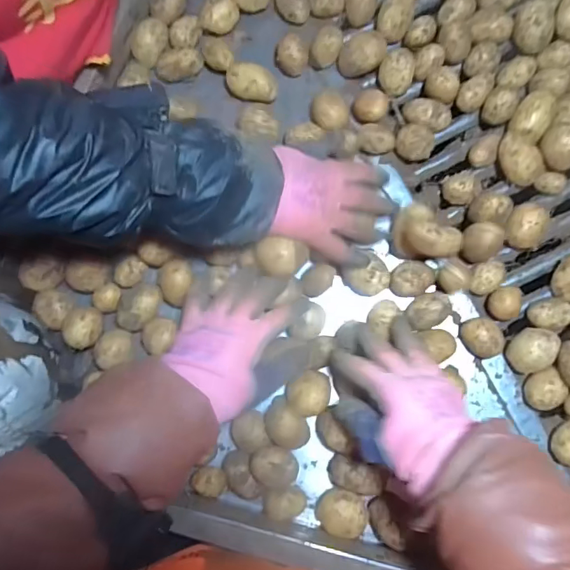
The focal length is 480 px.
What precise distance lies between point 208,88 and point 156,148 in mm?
253

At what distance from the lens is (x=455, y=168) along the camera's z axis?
55.8 centimetres

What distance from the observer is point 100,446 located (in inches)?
12.84

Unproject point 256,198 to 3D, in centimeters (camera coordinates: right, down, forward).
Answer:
(-2.6, -7.6, 42.1)

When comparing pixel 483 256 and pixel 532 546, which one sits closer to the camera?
pixel 532 546

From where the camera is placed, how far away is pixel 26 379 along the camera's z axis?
2.167 ft

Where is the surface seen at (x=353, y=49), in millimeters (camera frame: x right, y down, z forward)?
(77, -265, 538)

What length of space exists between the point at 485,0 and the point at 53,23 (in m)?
0.464

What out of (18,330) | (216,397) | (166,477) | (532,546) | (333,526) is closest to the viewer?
(532,546)

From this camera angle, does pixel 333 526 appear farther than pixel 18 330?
No

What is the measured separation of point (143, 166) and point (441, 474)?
1.055 ft

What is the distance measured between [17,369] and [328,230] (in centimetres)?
47.9

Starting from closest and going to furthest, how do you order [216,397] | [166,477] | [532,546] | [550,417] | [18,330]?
[532,546], [166,477], [216,397], [550,417], [18,330]

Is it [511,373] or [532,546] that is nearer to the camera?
[532,546]

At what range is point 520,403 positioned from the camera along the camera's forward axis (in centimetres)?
49.9

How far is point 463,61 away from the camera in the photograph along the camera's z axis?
1.790 ft

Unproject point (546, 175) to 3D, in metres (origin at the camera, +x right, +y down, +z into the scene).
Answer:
(0.287, -0.121, 0.524)

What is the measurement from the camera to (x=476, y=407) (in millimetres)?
508

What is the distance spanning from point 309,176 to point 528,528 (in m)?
0.333

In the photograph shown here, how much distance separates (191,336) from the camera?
438mm

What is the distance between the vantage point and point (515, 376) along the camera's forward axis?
504 mm

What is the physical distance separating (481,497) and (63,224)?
0.350 metres

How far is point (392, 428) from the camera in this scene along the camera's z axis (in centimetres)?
37.7
